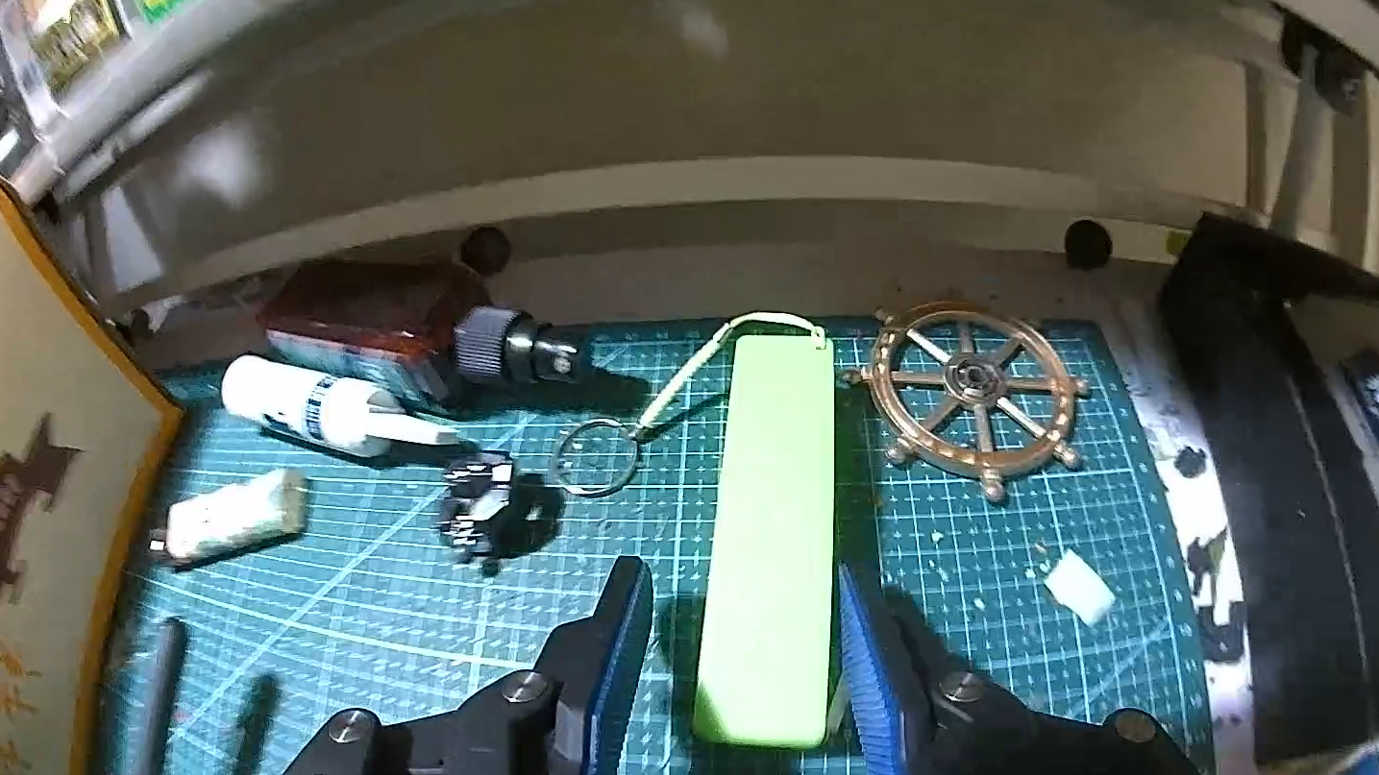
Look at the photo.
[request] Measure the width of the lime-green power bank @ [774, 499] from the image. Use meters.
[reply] 0.02 meters
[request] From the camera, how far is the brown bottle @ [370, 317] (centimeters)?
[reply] 15 centimeters
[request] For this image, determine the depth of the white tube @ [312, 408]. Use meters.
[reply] 0.15 meters
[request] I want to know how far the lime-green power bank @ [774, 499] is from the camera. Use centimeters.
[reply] 12 centimeters
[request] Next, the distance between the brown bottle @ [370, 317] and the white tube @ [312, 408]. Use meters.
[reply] 0.03 meters
